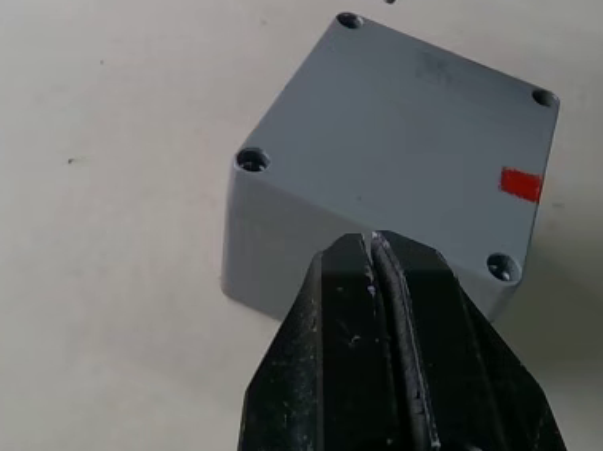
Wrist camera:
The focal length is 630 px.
From the camera's point of view, is the point at 261,413 or the point at 346,70 farther away? Tell me briefly. That's the point at 346,70.
Looking at this photo, what's the depth of the point at 147,104? Tell me briefly. Roughly 22.8 cm from the viewpoint.
Tell me the distance from the viewpoint to the point at 457,229. Tell me briefly. The point at 457,229 sits about 14.6 cm away.
What's the camera's distance to the point at 193,269? Tell me briefly. The camera is 19.0 cm from the point at 193,269.
Nearer to camera: the point at 355,154, or the point at 486,70? Tell me briefly. It's the point at 355,154.
What's the straight distance from the point at 147,104 over to the point at 193,269? Tell me briefly. About 7.3 cm.
How much is the distance from the point at 355,154 to the point at 261,413? Tell me briefly. Somewhere around 10.0 cm.
